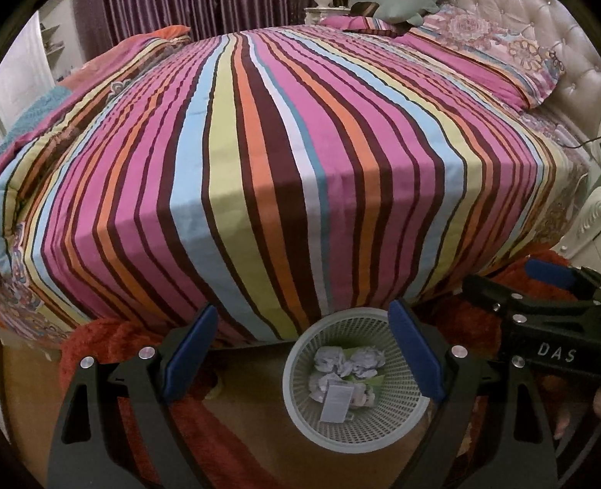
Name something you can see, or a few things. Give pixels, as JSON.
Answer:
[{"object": "tufted headboard", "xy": [564, 40]}]

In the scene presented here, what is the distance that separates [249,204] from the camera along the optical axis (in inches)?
7.50

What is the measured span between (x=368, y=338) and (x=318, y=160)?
1.259 ft

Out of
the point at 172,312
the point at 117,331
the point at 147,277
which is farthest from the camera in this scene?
the point at 172,312

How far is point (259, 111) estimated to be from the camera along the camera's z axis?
23.7cm

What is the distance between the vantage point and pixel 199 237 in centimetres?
19.6

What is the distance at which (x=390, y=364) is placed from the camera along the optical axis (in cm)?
42.7

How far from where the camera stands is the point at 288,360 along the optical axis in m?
0.332

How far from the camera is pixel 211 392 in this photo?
1.520 ft

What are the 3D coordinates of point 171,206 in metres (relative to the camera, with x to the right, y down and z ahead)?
(-0.112, -0.033, 0.181)

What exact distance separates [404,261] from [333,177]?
16.6 cm

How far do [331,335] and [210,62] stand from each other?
0.693 meters

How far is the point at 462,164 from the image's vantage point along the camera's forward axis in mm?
204

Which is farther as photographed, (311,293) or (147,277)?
(311,293)

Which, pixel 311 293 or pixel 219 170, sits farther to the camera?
pixel 311 293

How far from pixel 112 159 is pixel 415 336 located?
0.351 m

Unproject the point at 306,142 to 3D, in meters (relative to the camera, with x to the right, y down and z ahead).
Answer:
(0.005, -0.095, 0.206)

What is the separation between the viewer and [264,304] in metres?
0.292
